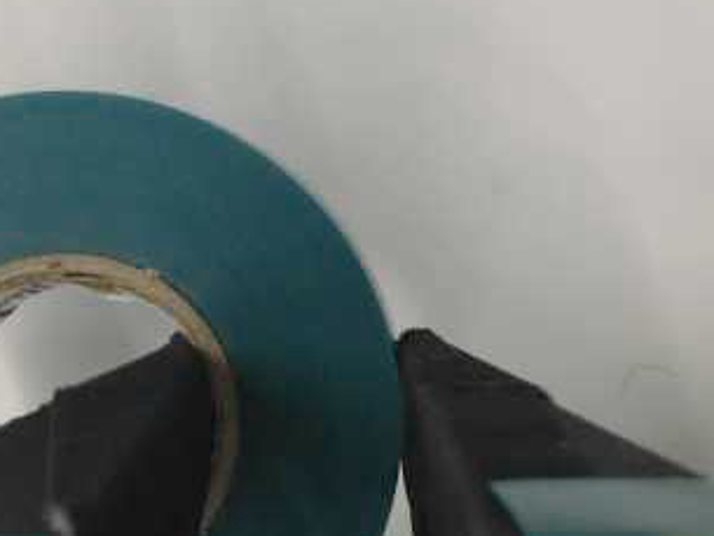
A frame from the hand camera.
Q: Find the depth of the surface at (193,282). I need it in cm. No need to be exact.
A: 15
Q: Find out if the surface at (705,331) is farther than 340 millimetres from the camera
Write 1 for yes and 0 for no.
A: 0
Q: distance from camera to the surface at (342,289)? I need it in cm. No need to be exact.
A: 15
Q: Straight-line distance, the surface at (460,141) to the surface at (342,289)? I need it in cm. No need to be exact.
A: 8
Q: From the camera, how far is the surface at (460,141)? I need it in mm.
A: 223
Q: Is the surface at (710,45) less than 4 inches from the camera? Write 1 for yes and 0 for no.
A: 0
